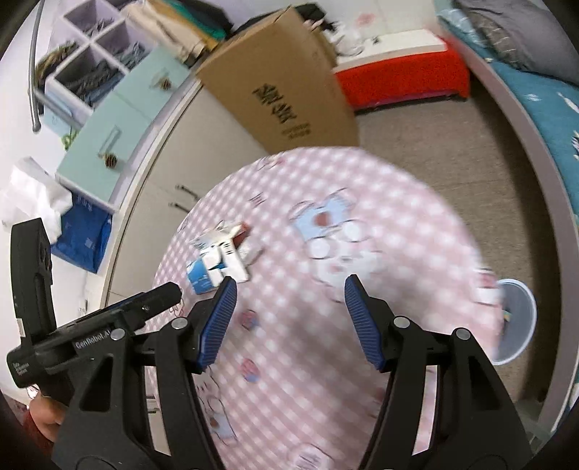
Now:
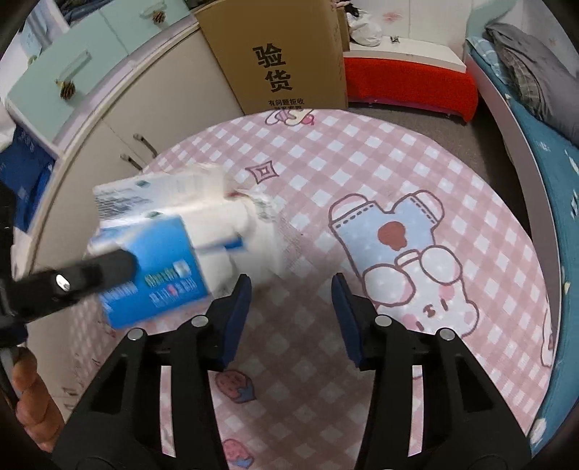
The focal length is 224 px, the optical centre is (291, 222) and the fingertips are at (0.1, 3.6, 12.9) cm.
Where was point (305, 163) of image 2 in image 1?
[278, 190]
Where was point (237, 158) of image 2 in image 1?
[244, 194]
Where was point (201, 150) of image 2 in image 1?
[224, 193]
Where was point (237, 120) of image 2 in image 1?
[242, 170]
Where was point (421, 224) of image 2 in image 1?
[340, 209]
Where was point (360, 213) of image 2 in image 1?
[305, 211]
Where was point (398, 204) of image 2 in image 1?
[326, 200]
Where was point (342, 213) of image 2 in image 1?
[294, 213]
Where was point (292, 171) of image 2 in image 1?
[271, 196]
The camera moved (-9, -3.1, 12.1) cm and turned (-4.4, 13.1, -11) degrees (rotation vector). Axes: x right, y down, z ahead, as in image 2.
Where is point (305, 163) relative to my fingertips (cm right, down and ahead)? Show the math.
Same point in image 1: (278, 190)
Lens distortion: small
Corrected for the turn = (278, 190) rotated by (4.4, -13.1, 11) degrees = (233, 164)
Parallax in x = 233 - 305 = -72 px
Pixels from centre = 233 - 291 = -58 px
Depth = (focal length × move right - pixels from centre × move ahead) / parallax = (224 × (-9) - (-58) × 12.1) / (-72) = (-2016 - (-701.8)) / (-72) = -1314.2 / (-72) = 18.3 cm
Right of the camera = (x - centre x) × depth / focal length = (305 - 291) × 18.3 / 224 = 1.1 cm
Down from the camera = (y - centre y) × depth / focal length = (163 - 222) × 18.3 / 224 = -4.8 cm
Offset = (right, down, depth) - fingertips = (1.1, -4.8, 18.3) - (0.1, 3.6, 12.9) = (1.0, -8.4, 5.4) cm
Would the fingertips close on that exact spot? no
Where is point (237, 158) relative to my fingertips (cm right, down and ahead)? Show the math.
Same point in image 1: (244, 194)
Lens distortion: small
Corrected for the turn = (244, 194) rotated by (4.4, -13.1, 11) degrees = (195, 159)
Parallax in x = 195 - 237 = -42 px
Pixels from centre = 195 - 291 = -96 px
Depth = (focal length × move right - pixels from centre × move ahead) / parallax = (224 × (-9) - (-96) × 12.1) / (-42) = (-2016 - (-1161.6)) / (-42) = -854.4 / (-42) = 20.3 cm
Right of the camera ≈ -5.1 cm
Down from the camera ≈ -6.1 cm
Offset = (right, down, depth) - fingertips = (-5.1, -6.1, 20.3) - (0.1, 3.6, 12.9) = (-5.2, -9.7, 7.4) cm
Would the fingertips close on that exact spot? no
